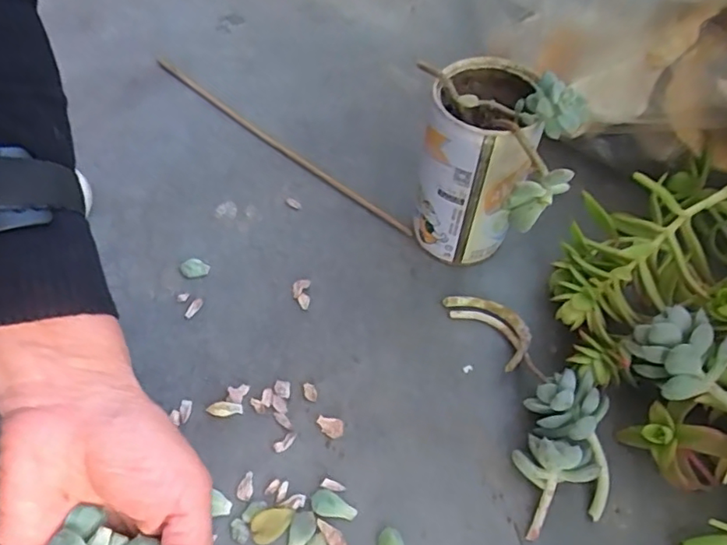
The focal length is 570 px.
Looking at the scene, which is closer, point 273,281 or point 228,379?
point 228,379

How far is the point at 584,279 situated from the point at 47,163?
0.296 meters

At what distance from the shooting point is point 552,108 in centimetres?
28.1

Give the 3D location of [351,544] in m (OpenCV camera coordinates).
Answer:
(-0.006, 0.141, 0.293)

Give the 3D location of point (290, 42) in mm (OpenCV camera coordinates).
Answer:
(-72, -228, 561)

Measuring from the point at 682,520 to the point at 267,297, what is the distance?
0.270 meters

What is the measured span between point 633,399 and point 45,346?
0.318m

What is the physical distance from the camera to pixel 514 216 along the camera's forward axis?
31.5 centimetres

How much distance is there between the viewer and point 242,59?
51.2 cm

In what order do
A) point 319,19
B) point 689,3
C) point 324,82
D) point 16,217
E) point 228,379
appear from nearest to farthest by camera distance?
point 16,217 → point 228,379 → point 689,3 → point 324,82 → point 319,19

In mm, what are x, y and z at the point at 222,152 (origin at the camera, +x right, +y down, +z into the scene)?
(-112, -95, 450)

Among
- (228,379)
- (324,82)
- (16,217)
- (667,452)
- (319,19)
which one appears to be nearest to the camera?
(16,217)

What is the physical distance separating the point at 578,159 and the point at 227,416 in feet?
1.079

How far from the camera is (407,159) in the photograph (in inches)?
17.63

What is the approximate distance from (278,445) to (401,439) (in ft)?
0.230

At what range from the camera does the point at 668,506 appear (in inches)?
12.06

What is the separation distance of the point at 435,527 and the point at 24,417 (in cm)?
20.3

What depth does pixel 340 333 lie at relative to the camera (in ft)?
1.188

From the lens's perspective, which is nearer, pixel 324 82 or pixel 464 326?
pixel 464 326

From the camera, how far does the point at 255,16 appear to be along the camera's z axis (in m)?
0.572

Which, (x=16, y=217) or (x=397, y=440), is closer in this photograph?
(x=16, y=217)

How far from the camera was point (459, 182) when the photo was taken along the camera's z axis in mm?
333

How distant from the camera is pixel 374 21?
0.572 meters
